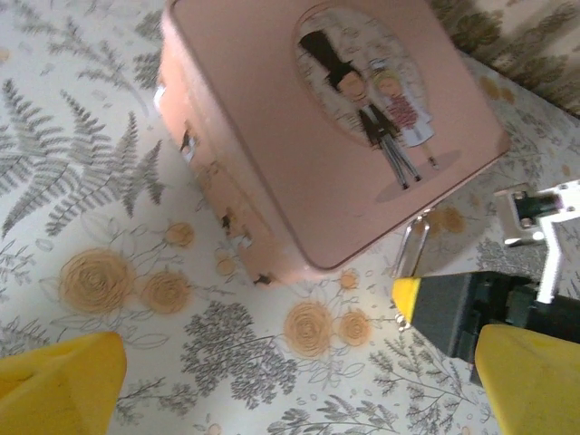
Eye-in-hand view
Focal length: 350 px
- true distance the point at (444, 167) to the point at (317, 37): 5.0 inches
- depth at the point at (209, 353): 9.0 inches
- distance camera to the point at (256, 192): 7.6 inches
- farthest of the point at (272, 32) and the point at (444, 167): the point at (444, 167)
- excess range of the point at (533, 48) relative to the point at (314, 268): 12.2 inches
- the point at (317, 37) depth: 9.3 inches
